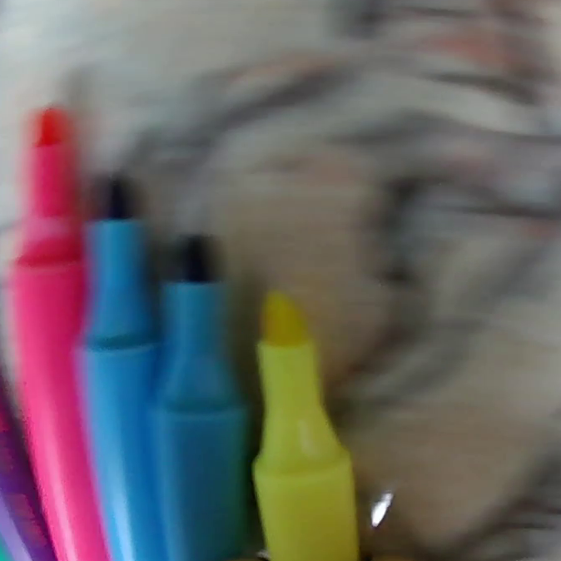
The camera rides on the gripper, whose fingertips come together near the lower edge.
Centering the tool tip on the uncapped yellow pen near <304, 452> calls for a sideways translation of 0.5 cm to the left.
